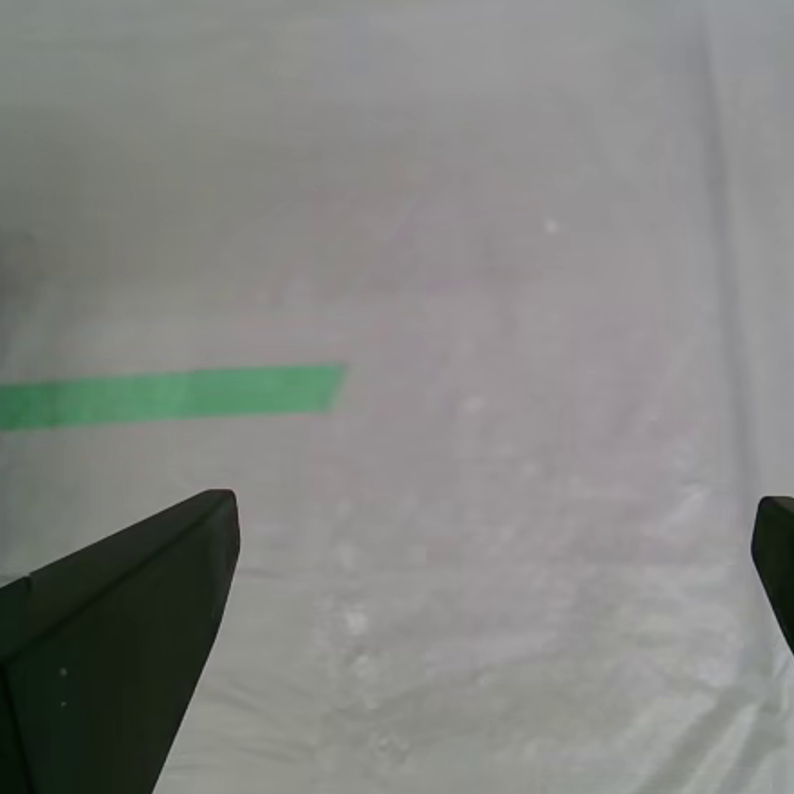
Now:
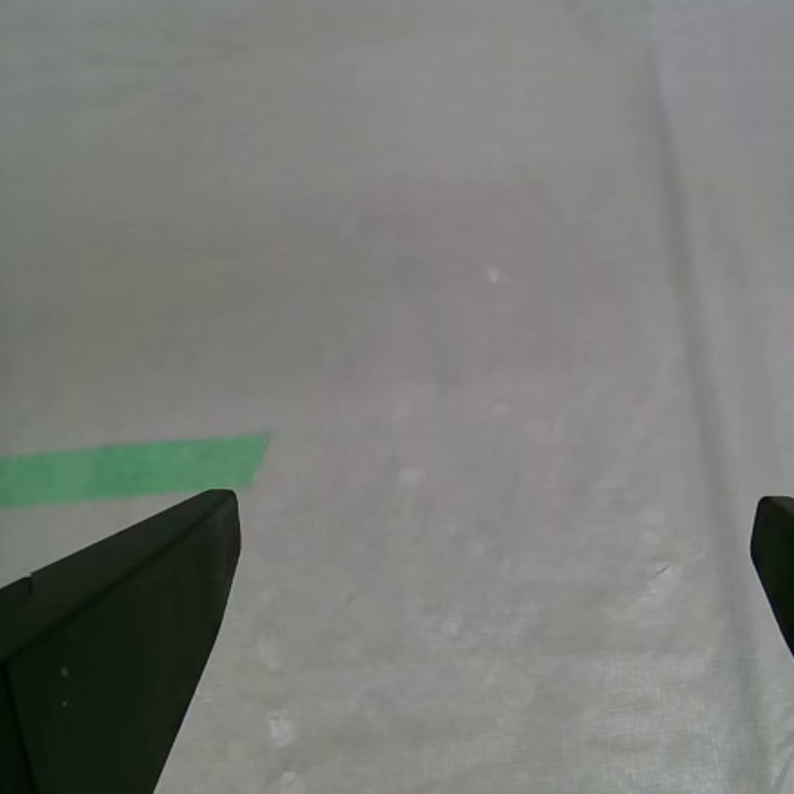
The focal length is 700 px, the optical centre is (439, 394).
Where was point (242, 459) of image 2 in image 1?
[322, 386]
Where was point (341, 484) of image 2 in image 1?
[410, 410]
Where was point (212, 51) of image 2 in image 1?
[291, 4]
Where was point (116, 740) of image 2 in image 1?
on the gripper
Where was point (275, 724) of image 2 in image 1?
[351, 616]
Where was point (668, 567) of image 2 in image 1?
[696, 490]
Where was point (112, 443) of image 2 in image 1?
[204, 367]
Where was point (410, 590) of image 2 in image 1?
[470, 504]
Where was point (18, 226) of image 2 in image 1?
[113, 166]
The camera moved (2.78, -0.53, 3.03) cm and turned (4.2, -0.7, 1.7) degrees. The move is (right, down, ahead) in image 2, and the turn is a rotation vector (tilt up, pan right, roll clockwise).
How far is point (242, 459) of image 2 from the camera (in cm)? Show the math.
Match in image 1: (322, 386)
Lens distortion: small
With the camera's turn undone = (322, 386) rotated by (-4.2, 0.7, -1.7) degrees = (331, 441)
Parallax in x = 331 − 242 = 89 px
Pixels from centre = 331 − 439 = -108 px
Depth = (focal length × move right − pixels from centre × move ahead) / parallax = (700 × 2.78 − (-108) × 3.03) / 89 = (1946 − (-327.24)) / 89 = 2273.24 / 89 = 25.5 cm
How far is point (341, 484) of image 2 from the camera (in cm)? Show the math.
Match in image 1: (410, 410)
Lens distortion: small
With the camera's turn undone = (410, 410) rotated by (-4.2, 0.7, -1.7) degrees = (420, 462)
Parallax in x = 420 − 341 = 79 px
Pixels from centre = 420 − 439 = -19 px
Depth = (focal length × move right − pixels from centre × move ahead) / parallax = (700 × 2.78 − (-19) × 3.03) / 79 = (1946 − (-57.57)) / 79 = 2003.57 / 79 = 25.4 cm
